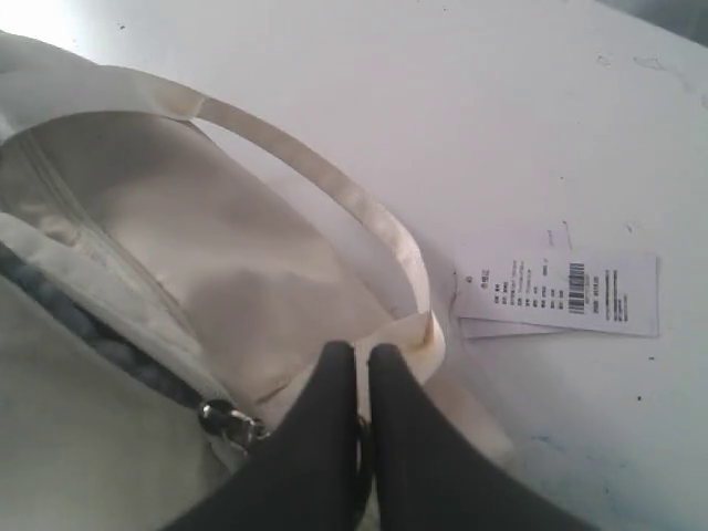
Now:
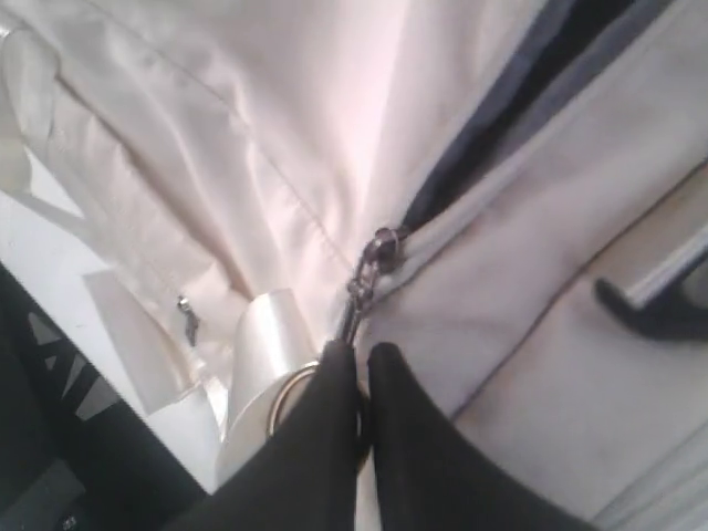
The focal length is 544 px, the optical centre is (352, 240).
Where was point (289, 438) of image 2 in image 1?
on the gripper
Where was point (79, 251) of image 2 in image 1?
out of view
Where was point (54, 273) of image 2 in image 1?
out of view
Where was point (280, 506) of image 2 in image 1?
on the gripper
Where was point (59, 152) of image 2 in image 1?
out of view
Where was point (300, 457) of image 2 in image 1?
on the gripper
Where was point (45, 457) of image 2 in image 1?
out of view
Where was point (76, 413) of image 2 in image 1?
out of view
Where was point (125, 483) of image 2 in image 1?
out of view
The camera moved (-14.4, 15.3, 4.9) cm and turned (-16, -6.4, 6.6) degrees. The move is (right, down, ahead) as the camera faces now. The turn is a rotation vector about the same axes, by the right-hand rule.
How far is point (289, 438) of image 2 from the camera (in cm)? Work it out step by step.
Same point in image 1: it moves with the camera, so can't triangulate
Depth: about 8.0 cm
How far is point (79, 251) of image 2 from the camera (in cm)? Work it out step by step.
Same point in image 1: out of view, so can't triangulate
Depth: about 39.3 cm
